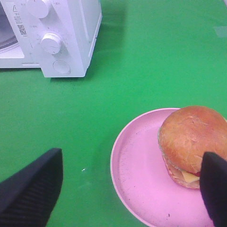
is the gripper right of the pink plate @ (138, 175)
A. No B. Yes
A
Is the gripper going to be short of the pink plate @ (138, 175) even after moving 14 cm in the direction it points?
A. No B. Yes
B
